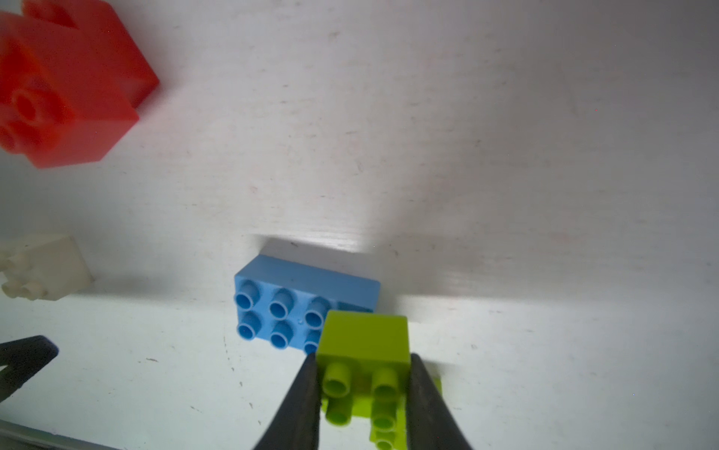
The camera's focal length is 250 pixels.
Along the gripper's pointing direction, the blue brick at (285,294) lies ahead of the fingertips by 1.8 centimeters.
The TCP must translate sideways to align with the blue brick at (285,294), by 3.1 centimeters to the left.
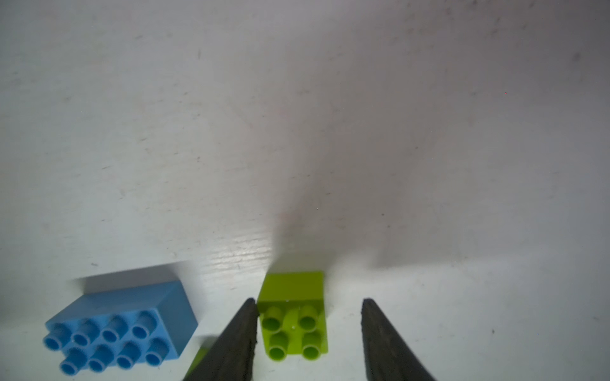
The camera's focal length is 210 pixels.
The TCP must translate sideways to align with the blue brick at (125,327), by 8.8 centimeters to the left.
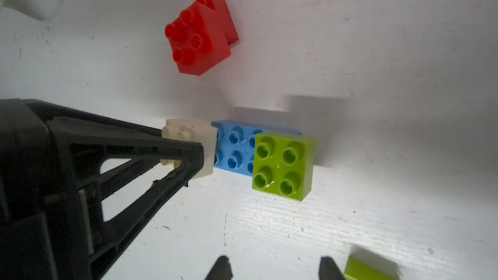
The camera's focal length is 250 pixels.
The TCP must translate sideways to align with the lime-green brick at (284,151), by 0.8 centimeters to the right.
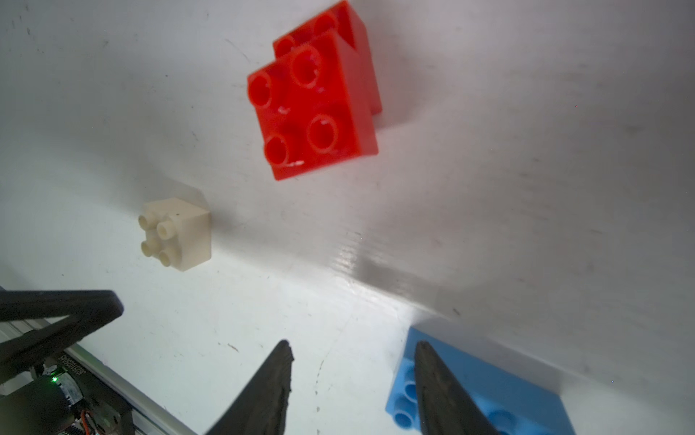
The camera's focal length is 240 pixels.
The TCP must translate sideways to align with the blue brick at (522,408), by 6.5 centimeters to the right.
